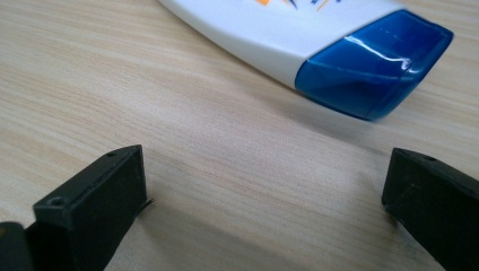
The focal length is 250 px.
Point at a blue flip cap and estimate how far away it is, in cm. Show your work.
Pixel: (358, 78)
Edges: (357, 31), (399, 103)
Size in the image = √((399 - 357)² + (103 - 31)²) = 83 px
Actual size ≈ 3.2 cm
Distance from the camera = focal length · actual size / size in the image = 250 · 3.2 / 83 = 9.6 cm
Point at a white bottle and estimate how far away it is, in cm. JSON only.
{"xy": [351, 51], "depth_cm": 8.9}
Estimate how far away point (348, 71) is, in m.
0.090
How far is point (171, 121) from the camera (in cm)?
11.1
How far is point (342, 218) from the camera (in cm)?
9.4
